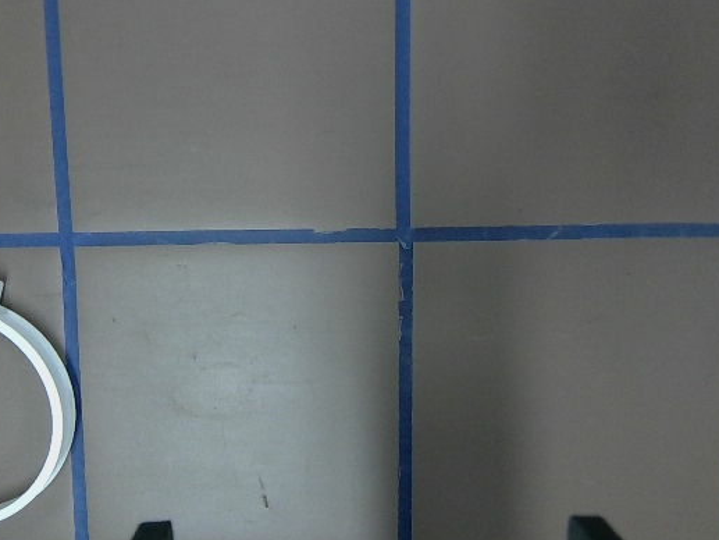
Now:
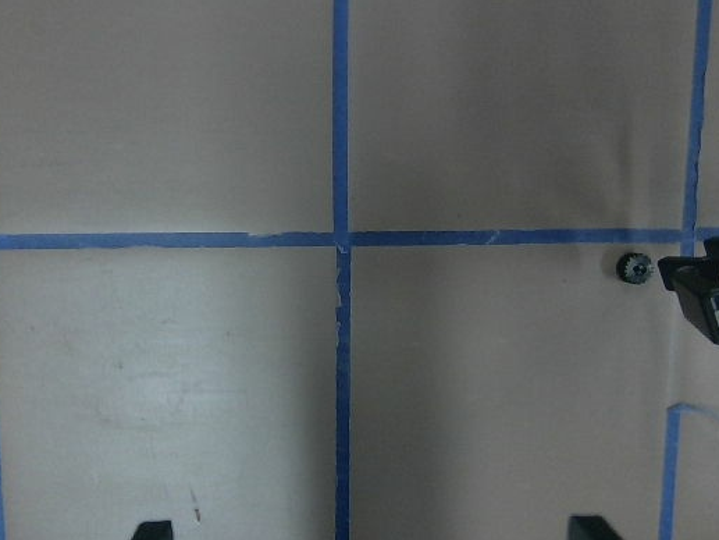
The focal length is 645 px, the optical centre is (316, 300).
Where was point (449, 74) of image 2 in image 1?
[511, 73]
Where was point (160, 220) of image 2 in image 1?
[232, 218]
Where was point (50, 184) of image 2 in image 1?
[132, 186]
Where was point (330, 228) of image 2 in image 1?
[392, 225]
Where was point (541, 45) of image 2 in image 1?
[603, 42]
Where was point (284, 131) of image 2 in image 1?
[349, 132]
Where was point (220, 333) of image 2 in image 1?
[287, 326]
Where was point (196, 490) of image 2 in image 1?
[264, 477]
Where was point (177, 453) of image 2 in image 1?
[246, 440]
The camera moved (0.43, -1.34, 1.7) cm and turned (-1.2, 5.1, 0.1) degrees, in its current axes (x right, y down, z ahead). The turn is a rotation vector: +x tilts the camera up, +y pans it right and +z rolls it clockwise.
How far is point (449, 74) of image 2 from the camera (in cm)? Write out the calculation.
In image 1: (511, 73)
Lens distortion: small
Without the rotation = (511, 73) rotated by (1.2, -5.1, -0.1) degrees = (451, 63)
Shift in y = 63 - 74 = -11 px
Pixels from centre = 63 - 300 = -237 px
Depth = (focal length × move down - pixels from centre × move ahead) / shift = (645 × (-1.34) - (-237) × 1.7) / (-11) = (-864.3 - (-402.9)) / (-11) = -461.4 / (-11) = 41.9 cm
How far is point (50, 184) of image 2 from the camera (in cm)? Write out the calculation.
In image 1: (132, 186)
Lens distortion: small
Without the rotation = (132, 186) rotated by (1.2, -5.1, -0.1) degrees = (67, 169)
Shift in x = 67 - 50 = 17 px
Pixels from centre = 67 - 316 = -249 px
Depth = (focal length × move right - pixels from centre × move ahead) / shift = (645 × 0.43 - (-249) × 1.7) / 17 = (277.35 - (-423.3)) / 17 = 700.65 / 17 = 41.2 cm
